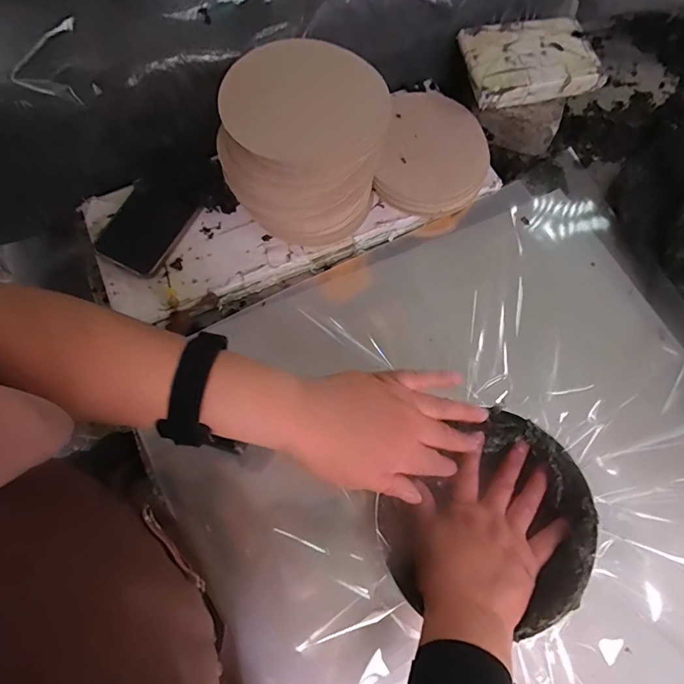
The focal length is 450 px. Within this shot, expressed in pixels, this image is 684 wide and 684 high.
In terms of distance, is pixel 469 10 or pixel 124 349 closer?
pixel 124 349

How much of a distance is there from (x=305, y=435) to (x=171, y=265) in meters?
0.280

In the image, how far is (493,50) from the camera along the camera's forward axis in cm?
50.7

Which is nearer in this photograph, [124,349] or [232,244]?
[124,349]

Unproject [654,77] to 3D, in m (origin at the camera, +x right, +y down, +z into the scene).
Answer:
(0.419, -0.354, 0.599)

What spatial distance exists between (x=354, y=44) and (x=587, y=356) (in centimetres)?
43.6

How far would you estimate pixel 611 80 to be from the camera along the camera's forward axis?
1.957ft

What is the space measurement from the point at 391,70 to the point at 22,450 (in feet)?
1.795

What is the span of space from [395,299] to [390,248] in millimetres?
70

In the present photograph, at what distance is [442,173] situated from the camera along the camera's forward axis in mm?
506

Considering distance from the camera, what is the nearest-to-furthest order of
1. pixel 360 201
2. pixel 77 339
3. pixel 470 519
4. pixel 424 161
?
pixel 77 339, pixel 470 519, pixel 360 201, pixel 424 161

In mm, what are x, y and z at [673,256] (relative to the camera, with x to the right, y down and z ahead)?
(354, -91, 477)

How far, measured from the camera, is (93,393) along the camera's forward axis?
26.8cm

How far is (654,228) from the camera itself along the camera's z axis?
1.623ft

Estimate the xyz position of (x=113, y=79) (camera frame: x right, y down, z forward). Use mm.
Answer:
(-229, -263, 447)

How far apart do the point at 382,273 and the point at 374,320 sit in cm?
5.7

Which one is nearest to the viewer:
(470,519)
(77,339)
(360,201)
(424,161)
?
(77,339)

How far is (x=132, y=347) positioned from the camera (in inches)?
10.96

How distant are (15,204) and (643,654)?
0.769 m

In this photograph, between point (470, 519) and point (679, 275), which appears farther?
point (679, 275)

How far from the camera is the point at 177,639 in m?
0.223

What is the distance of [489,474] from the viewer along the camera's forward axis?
1.330 ft

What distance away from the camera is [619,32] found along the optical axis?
0.623m
